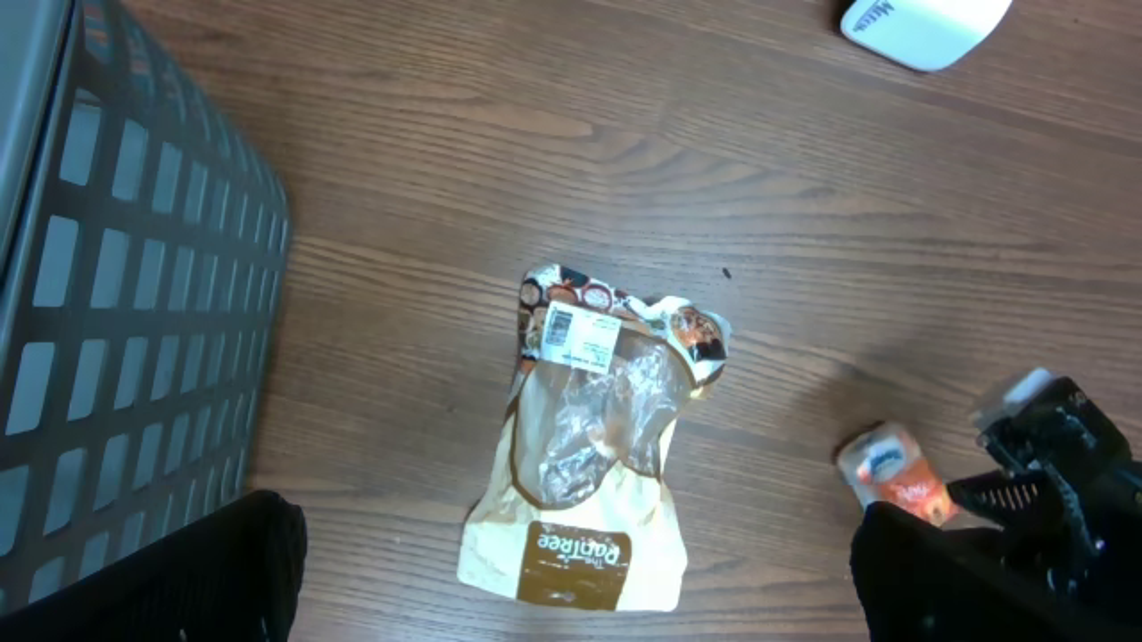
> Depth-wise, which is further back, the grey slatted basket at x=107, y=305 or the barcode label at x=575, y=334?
The more distant is the barcode label.
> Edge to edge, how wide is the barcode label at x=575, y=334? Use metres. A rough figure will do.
Probably around 0.05 metres.
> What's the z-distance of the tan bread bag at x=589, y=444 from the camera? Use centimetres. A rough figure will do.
I'd estimate 37 centimetres.
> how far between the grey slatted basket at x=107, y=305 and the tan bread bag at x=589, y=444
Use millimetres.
approx 259 millimetres
